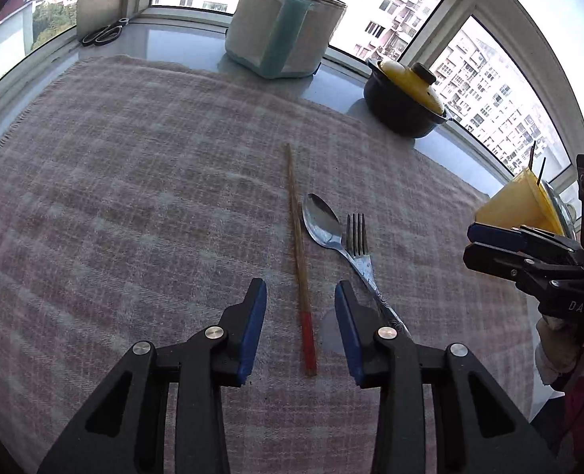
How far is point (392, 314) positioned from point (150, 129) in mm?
289

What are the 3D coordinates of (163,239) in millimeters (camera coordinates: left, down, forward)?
(94, 2, 163)

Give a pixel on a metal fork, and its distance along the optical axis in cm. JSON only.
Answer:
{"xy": [358, 238], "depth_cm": 22.6}

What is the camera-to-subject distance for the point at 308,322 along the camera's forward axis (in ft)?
0.563

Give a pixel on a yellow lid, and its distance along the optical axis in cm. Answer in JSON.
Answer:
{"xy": [409, 84], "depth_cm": 29.9}

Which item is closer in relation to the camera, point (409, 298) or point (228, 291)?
point (228, 291)

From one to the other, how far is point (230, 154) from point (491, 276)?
1.355 ft

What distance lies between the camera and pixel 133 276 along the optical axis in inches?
5.63

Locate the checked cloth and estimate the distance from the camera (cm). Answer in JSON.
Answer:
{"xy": [139, 196], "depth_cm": 16.8}

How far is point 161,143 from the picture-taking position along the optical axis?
19.6 cm

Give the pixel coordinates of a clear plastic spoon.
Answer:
(330, 331)

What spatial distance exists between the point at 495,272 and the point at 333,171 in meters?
0.191

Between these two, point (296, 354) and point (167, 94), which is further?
point (167, 94)

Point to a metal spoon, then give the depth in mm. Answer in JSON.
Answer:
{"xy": [322, 222], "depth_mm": 216}

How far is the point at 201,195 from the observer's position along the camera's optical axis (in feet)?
0.622

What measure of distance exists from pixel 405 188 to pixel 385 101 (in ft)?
0.524

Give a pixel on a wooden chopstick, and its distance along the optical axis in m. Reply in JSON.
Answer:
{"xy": [298, 248], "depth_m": 0.197}

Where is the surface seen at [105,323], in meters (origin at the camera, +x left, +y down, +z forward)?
(0.124, 0.059, 0.121)

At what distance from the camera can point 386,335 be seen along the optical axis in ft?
0.241

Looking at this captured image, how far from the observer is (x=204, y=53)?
297 mm

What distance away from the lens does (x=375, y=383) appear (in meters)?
0.063

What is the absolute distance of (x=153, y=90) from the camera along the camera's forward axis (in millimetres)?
222

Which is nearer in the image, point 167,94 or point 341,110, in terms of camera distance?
point 167,94
